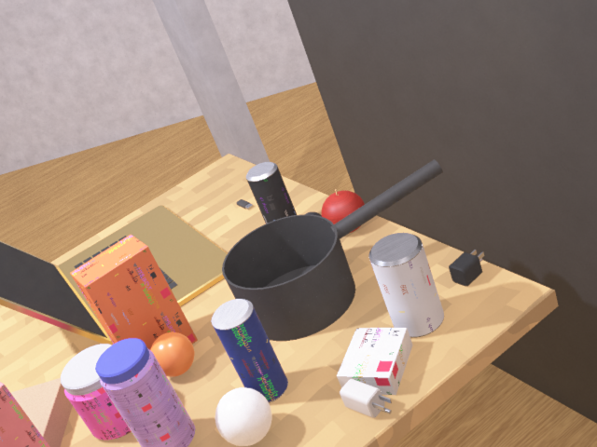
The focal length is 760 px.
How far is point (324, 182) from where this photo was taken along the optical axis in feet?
9.216

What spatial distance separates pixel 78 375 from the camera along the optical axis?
3.148ft

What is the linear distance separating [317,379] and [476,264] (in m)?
0.258

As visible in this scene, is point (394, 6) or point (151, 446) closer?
point (151, 446)

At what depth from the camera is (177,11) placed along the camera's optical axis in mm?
2047

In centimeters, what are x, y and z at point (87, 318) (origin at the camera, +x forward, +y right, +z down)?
(120.0, -33.5, 15.0)

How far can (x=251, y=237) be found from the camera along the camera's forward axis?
1126mm

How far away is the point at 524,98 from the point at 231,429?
0.700m

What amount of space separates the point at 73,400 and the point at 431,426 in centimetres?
96.6

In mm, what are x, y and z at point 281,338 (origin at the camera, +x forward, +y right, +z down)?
(1040, -24, 157)

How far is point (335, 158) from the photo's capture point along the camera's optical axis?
9.654 feet

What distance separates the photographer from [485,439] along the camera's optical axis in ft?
5.308

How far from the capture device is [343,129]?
1744 millimetres

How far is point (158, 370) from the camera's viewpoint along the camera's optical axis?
2.904 ft

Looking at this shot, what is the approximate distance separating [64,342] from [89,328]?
0.337 feet

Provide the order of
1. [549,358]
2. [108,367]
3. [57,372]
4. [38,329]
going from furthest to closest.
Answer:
[549,358]
[38,329]
[57,372]
[108,367]

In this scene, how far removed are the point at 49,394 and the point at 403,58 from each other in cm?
84.3

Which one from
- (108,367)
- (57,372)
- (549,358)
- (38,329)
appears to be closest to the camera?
(108,367)

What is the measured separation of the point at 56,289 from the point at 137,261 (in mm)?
314

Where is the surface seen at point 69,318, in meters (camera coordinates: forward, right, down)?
(1.144, -0.346, 0.143)

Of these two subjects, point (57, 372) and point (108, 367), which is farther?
point (57, 372)

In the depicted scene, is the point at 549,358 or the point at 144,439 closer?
the point at 144,439

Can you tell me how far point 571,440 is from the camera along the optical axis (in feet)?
5.069
